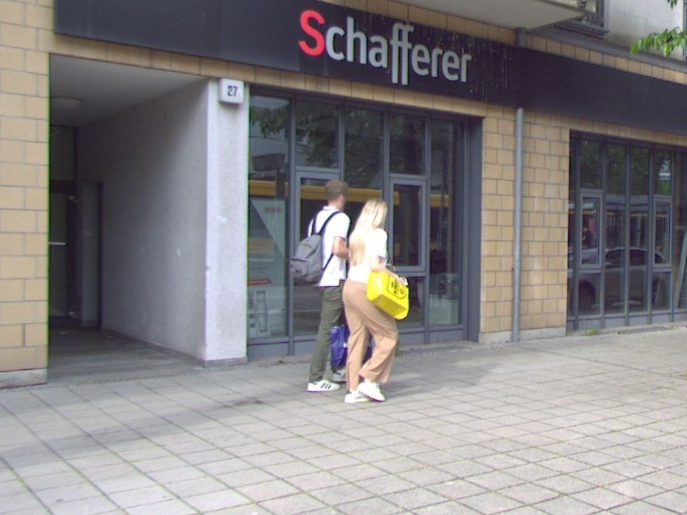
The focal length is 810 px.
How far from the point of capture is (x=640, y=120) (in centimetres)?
1213

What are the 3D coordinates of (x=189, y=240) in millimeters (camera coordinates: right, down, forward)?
(-1639, -175, 9392)

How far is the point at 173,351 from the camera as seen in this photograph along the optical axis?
32.3 feet

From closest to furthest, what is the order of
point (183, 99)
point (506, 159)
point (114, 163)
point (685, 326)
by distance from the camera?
point (183, 99)
point (506, 159)
point (114, 163)
point (685, 326)

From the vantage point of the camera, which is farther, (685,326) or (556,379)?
(685,326)

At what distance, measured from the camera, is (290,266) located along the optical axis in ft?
25.1

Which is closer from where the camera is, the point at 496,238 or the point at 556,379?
the point at 556,379

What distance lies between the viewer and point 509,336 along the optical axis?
36.1 ft

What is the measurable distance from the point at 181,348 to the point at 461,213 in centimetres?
401

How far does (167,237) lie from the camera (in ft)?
32.9

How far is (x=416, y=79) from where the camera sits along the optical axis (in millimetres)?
9986

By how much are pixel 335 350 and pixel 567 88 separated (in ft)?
19.6

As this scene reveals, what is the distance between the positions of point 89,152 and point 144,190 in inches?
99.3

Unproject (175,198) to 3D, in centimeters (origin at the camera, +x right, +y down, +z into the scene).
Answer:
(-187, -65, 978)

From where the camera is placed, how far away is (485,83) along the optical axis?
1049 centimetres

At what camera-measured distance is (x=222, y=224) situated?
9.05 metres

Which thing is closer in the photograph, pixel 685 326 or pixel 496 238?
pixel 496 238

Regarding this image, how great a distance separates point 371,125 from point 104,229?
18.5ft

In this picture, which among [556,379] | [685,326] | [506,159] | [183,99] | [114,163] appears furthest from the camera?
[685,326]

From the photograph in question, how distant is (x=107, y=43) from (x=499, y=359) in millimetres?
5205

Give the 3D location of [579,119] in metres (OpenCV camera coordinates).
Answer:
(3.49, -1.97, 11.64)

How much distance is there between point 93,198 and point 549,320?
716 centimetres

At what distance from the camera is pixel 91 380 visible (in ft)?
27.3
